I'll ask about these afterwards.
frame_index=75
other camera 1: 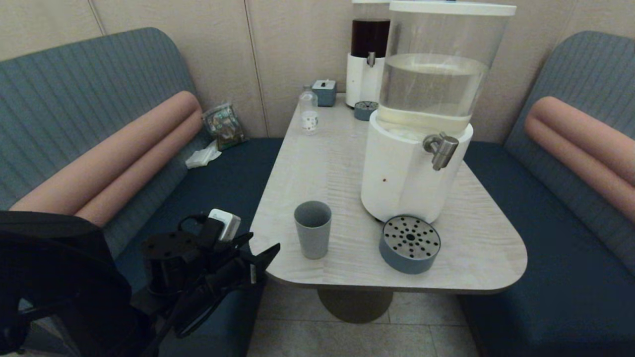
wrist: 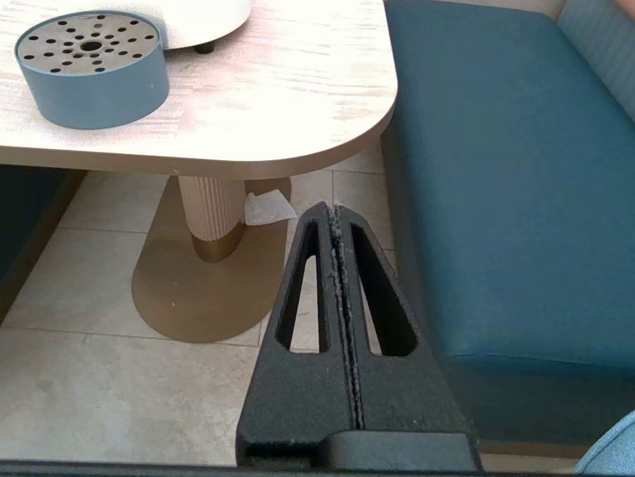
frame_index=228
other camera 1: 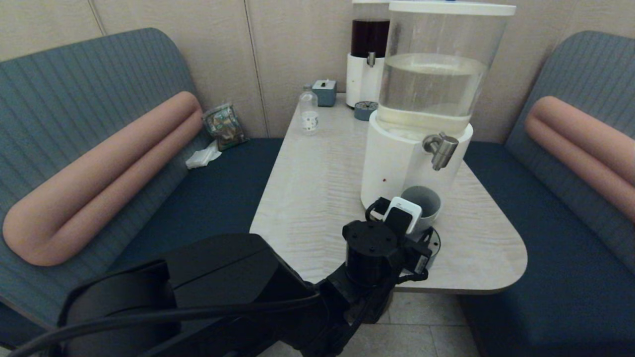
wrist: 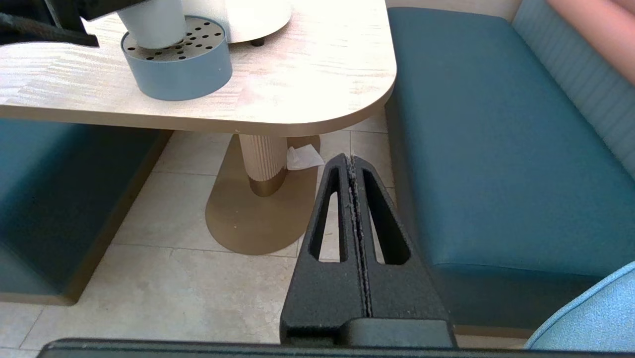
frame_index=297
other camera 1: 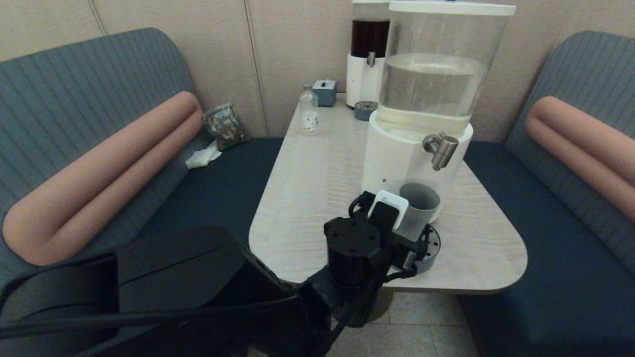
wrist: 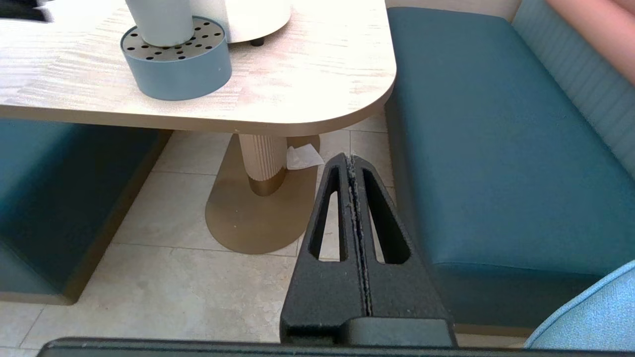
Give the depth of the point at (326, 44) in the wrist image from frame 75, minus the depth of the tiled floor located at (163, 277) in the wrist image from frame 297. -513 mm
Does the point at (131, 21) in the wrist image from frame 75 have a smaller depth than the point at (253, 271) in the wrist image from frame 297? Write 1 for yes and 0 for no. 1
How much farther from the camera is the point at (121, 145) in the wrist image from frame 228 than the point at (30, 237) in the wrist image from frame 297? 312 mm
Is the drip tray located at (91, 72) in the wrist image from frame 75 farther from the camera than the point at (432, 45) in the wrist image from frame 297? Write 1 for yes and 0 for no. 0
